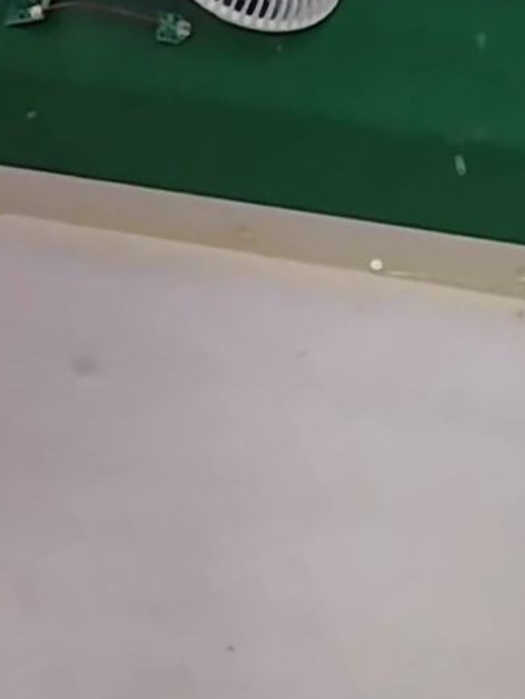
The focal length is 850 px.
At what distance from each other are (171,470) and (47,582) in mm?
70

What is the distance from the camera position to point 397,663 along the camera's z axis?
379 millimetres

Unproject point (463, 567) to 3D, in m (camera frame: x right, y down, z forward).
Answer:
(0.091, 0.097, 0.391)

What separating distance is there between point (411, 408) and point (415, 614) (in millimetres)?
95

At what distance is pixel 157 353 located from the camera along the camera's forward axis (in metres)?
0.442

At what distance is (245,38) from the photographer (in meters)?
0.571

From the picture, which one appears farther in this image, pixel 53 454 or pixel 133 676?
pixel 53 454

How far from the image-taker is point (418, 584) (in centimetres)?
38.9

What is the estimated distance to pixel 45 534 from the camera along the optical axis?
1.337ft

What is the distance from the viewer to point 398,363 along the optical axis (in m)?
0.436

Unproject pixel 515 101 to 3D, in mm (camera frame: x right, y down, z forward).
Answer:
(167, -164, 536)

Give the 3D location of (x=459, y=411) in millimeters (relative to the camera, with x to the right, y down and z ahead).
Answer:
(99, 30, 425)

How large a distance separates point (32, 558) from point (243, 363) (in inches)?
5.07

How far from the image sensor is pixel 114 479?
41.7 centimetres

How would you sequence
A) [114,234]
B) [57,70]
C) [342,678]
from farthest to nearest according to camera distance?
1. [57,70]
2. [114,234]
3. [342,678]

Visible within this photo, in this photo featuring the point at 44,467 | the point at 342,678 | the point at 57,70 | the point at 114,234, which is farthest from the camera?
the point at 57,70

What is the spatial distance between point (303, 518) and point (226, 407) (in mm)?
66

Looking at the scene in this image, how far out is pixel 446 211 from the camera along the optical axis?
51.7 centimetres

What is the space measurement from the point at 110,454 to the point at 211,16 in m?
0.298

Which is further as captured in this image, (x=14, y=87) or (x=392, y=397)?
(x=14, y=87)

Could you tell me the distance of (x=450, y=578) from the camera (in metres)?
0.389

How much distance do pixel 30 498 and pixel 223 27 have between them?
33.1 centimetres

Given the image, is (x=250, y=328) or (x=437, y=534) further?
(x=250, y=328)
